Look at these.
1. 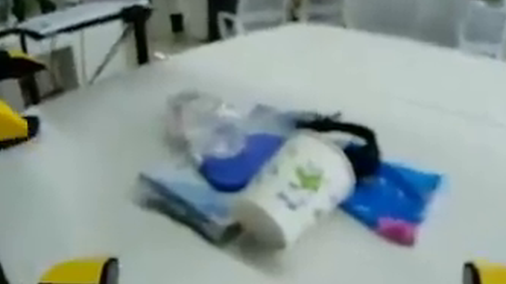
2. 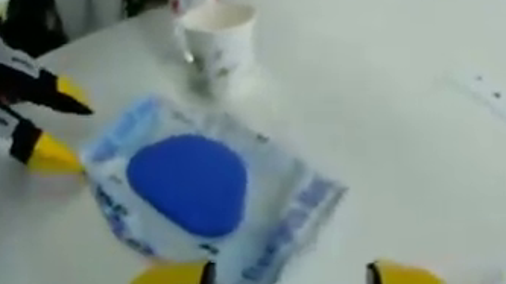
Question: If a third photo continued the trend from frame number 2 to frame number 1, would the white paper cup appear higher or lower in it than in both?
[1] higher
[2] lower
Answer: [2] lower

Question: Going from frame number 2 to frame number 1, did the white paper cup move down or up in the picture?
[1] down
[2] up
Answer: [1] down

